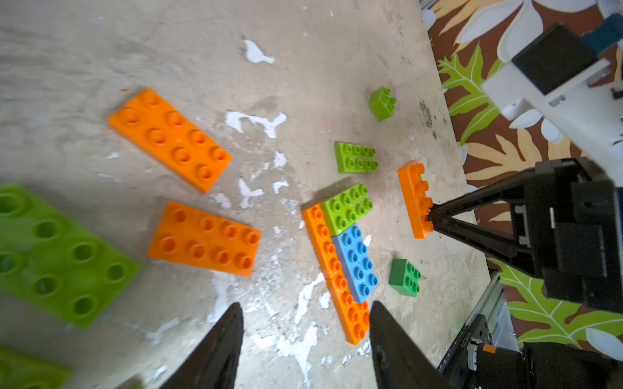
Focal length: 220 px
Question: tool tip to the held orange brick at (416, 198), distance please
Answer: Approximately 14.8 cm

